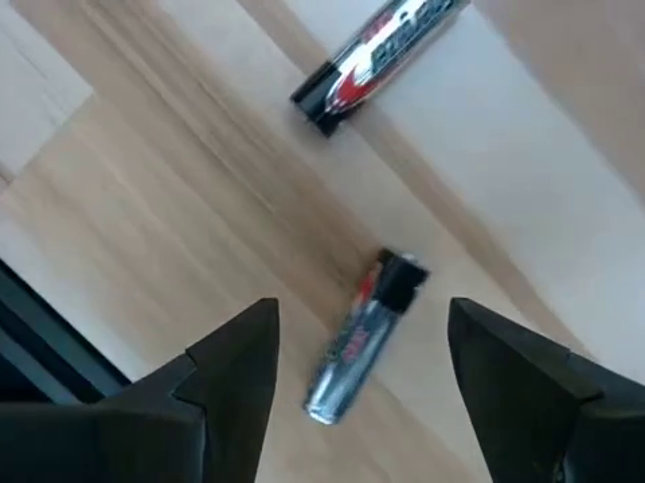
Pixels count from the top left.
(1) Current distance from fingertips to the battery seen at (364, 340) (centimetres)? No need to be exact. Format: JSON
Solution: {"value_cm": 1}
